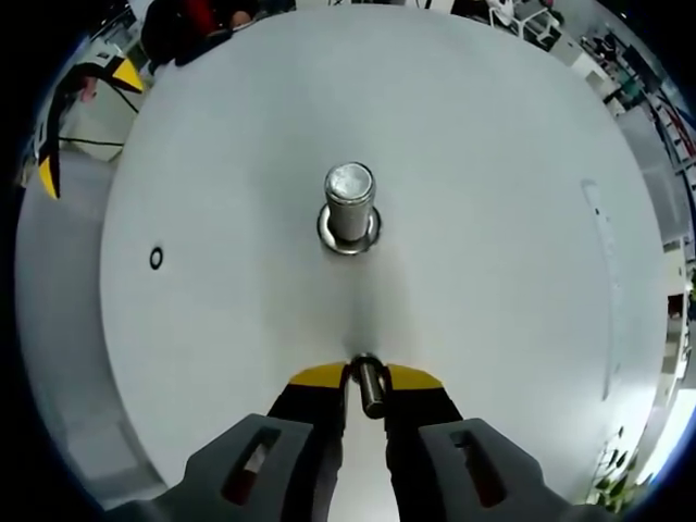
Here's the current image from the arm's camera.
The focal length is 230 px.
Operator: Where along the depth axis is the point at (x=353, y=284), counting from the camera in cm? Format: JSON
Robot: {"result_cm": 13.8}
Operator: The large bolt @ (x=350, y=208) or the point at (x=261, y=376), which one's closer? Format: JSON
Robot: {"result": "large bolt @ (x=350, y=208)"}
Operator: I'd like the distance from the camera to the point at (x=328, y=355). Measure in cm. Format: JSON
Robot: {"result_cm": 13.1}
